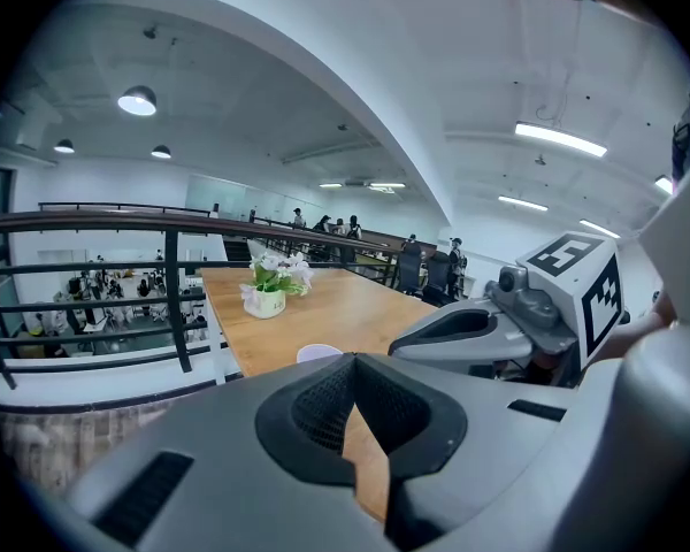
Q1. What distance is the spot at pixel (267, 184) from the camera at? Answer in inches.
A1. 209.8in

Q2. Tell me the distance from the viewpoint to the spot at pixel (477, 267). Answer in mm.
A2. 4434mm

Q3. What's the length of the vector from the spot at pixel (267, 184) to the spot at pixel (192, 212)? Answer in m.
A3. 2.578m

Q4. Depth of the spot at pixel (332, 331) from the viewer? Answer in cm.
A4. 50.1cm

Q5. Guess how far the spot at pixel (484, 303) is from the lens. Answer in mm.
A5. 142mm

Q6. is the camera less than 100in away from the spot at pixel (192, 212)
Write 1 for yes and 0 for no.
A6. 0

